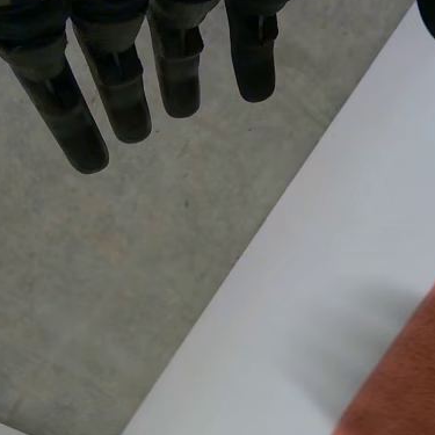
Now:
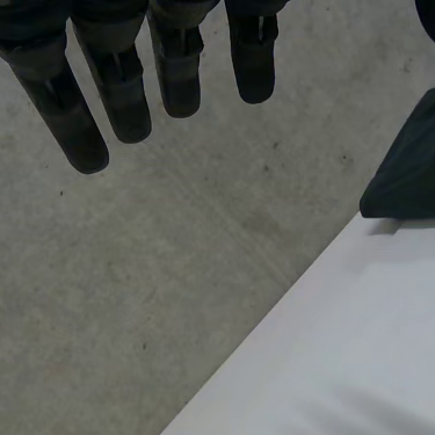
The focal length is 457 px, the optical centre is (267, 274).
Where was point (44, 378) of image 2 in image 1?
[93, 247]
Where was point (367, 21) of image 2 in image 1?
out of view
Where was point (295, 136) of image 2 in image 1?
out of view
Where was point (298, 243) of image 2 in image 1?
[332, 72]
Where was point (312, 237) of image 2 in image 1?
[347, 64]
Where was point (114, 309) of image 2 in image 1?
[148, 167]
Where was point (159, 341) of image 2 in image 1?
[201, 197]
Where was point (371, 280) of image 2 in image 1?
[430, 79]
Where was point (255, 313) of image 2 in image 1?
[296, 157]
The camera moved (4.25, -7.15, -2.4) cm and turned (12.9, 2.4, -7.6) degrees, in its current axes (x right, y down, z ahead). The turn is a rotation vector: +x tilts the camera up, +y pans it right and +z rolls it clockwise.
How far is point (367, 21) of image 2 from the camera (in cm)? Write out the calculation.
In image 1: out of view, so can't triangulate
Depth by eye ≈ 74.1 cm
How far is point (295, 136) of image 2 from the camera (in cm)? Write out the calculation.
In image 1: out of view, so can't triangulate
Depth by eye ≈ 69.9 cm
